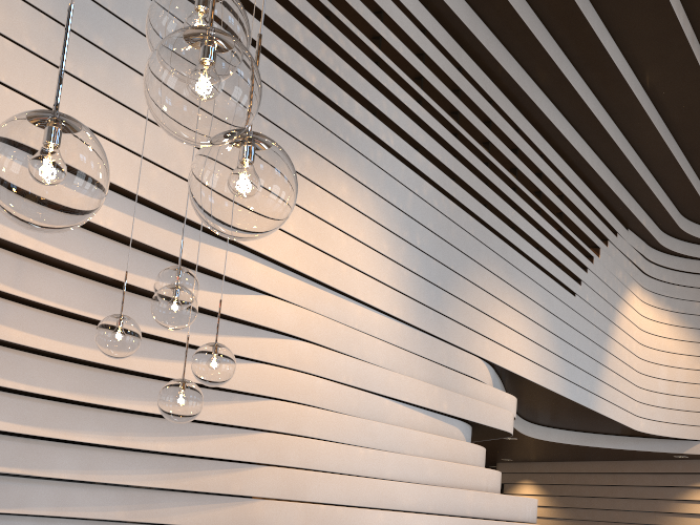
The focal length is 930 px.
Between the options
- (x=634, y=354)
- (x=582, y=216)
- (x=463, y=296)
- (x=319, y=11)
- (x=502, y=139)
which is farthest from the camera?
(x=634, y=354)

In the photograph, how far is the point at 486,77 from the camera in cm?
771

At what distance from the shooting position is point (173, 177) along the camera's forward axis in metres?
4.40

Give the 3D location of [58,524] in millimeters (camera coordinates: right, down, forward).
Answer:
(-1439, 1287, 4490)

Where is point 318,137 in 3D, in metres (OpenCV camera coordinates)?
(-0.18, -0.71, 5.46)

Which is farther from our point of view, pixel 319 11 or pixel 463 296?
pixel 463 296

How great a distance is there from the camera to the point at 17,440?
4209 mm

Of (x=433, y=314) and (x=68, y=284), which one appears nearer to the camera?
(x=68, y=284)

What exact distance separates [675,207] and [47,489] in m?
8.86

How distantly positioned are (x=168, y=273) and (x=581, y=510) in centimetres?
1198

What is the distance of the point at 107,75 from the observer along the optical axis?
411cm

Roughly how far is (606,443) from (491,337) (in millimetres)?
5007

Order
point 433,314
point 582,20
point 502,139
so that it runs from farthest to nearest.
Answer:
point 502,139 → point 582,20 → point 433,314

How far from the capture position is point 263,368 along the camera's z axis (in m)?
4.97

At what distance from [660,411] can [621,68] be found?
491 cm

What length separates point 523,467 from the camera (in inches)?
602

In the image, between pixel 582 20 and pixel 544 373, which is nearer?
pixel 582 20

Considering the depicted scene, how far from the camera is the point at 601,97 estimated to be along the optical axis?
8.76 meters

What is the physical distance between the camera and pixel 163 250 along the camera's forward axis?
172 inches

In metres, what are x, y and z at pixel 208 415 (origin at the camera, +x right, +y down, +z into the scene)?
(-0.73, 0.79, 4.75)

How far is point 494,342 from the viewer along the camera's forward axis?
7458 millimetres

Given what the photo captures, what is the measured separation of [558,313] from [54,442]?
560 centimetres

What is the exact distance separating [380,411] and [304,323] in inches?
37.6
